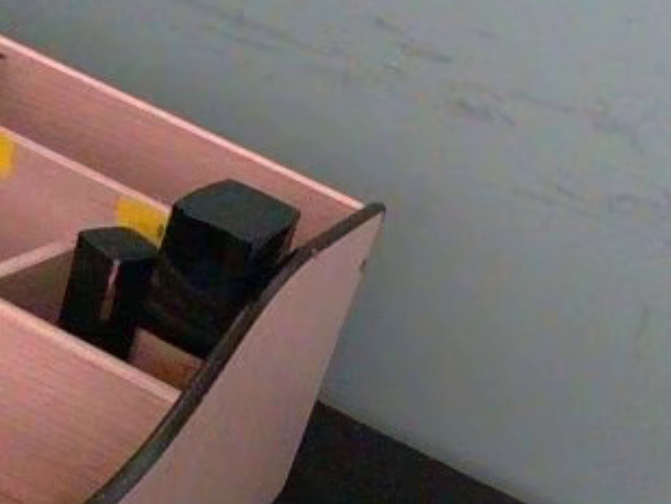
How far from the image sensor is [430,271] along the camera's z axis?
42.1 centimetres

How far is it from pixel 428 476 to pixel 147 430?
21.4 centimetres

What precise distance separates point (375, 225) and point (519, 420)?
16.3 cm

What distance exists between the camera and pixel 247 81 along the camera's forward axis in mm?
430

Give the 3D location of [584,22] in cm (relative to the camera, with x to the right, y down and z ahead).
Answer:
(10.6, -9.7, 36.6)

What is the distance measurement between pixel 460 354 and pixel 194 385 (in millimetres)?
227

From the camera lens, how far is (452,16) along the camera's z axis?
386mm

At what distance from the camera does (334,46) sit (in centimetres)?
40.9

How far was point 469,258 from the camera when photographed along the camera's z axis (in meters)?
0.412

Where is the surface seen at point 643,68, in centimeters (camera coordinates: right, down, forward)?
(13.1, -7.8, 36.2)

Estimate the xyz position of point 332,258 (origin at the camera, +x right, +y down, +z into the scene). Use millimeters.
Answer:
(-1, 3, 281)

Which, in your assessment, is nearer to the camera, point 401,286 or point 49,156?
point 49,156

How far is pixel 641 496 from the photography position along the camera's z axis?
0.412 meters

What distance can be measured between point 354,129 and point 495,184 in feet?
0.238

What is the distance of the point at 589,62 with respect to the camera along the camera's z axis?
1.213ft

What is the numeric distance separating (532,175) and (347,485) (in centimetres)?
16.5

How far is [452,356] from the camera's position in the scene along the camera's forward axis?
16.87 inches

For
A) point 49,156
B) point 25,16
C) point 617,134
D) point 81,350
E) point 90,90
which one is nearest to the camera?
point 81,350

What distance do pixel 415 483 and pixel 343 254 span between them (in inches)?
6.44

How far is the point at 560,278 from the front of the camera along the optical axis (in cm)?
39.8

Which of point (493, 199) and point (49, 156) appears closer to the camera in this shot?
point (49, 156)

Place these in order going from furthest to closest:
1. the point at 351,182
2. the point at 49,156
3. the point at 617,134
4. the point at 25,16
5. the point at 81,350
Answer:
the point at 25,16
the point at 351,182
the point at 617,134
the point at 49,156
the point at 81,350

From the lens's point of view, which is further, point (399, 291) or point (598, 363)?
point (399, 291)
